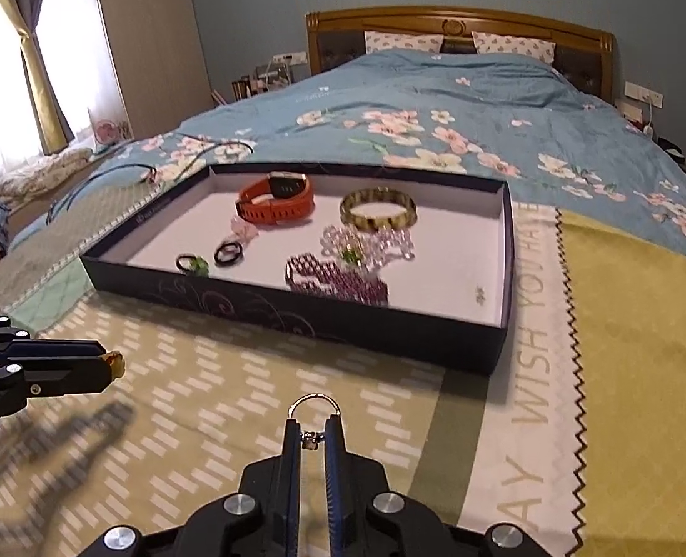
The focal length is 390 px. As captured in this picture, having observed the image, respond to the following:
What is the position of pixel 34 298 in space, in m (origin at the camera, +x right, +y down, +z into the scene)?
(-0.281, 0.007, 0.269)

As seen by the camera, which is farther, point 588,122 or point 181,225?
point 588,122

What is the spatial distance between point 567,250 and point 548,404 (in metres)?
0.15

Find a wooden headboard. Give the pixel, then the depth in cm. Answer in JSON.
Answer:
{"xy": [458, 26], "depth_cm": 174.6}

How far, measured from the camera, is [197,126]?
3.840ft

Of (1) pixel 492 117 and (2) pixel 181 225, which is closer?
(2) pixel 181 225

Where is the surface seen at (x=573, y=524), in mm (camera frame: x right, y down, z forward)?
(95, 90, 108)

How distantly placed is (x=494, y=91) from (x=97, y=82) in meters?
2.39

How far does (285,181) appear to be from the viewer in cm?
34.3

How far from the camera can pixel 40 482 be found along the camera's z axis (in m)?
0.13

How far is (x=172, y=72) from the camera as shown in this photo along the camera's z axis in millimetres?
2310

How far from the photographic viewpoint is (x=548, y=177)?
0.63m

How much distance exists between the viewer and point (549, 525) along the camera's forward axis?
110 mm

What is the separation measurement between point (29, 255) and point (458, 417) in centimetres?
47.4

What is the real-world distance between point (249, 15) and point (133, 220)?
8.859ft

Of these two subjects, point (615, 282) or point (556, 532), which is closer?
point (556, 532)

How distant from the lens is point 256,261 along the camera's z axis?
271mm

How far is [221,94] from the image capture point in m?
2.70

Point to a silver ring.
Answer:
[315, 401]
